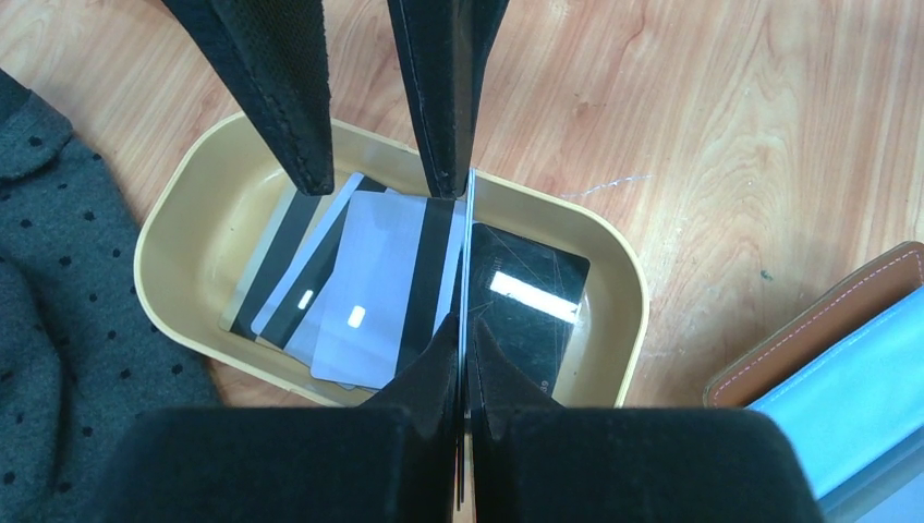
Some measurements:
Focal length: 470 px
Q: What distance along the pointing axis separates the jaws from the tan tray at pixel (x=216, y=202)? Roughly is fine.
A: 8 cm
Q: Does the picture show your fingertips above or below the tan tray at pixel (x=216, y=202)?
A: below
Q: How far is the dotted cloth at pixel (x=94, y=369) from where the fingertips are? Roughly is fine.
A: 17 cm
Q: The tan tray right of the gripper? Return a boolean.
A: false
